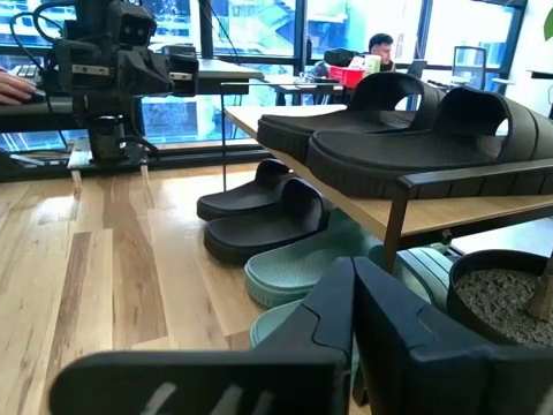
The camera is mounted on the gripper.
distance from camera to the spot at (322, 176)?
Depth: 10.7 in.

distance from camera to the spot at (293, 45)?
Depth: 148.5 in.

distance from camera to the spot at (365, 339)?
Depth: 3.3 in.

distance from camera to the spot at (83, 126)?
Depth: 26.2 in.

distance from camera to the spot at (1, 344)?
Depth: 13.0 in.

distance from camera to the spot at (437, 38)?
Depth: 165.6 in.

